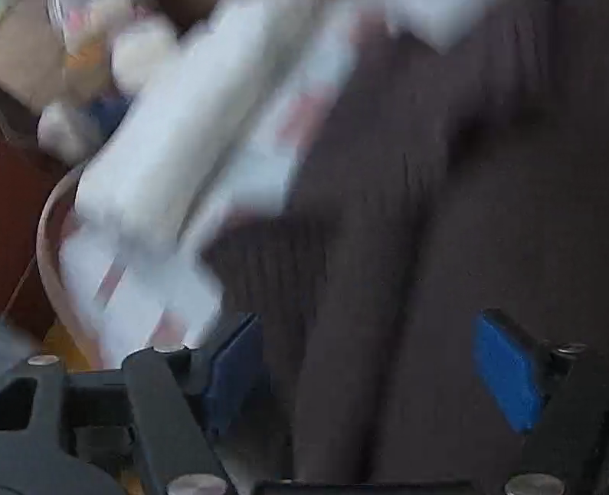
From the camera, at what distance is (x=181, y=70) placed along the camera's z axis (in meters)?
0.723

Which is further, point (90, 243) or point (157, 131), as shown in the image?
point (90, 243)

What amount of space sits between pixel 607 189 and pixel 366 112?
0.601ft

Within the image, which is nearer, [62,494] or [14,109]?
[62,494]

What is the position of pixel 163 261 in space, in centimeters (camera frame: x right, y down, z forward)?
(-16.2, 1.8, 64.4)

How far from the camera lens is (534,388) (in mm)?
91

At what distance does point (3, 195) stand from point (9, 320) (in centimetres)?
20.2

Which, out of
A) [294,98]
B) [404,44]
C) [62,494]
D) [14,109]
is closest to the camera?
[62,494]

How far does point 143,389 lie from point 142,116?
2.344 ft

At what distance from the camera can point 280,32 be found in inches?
24.26

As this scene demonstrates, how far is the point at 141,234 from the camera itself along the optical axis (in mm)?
608

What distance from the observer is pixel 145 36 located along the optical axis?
0.809 m

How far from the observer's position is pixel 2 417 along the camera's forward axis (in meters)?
0.079

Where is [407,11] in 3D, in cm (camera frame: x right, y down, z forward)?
(9.9, -23.3, 52.6)

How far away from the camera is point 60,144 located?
923mm

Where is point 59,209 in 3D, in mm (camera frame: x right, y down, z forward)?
(-386, -53, 842)

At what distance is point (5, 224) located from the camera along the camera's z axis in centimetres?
81.1

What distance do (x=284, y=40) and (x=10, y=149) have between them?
47.1 cm

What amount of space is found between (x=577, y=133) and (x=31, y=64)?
3.362ft

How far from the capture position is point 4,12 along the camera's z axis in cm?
91.8

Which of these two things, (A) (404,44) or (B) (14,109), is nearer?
(A) (404,44)

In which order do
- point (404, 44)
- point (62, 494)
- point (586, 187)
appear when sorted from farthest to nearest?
point (404, 44), point (586, 187), point (62, 494)

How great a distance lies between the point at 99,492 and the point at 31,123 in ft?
3.703
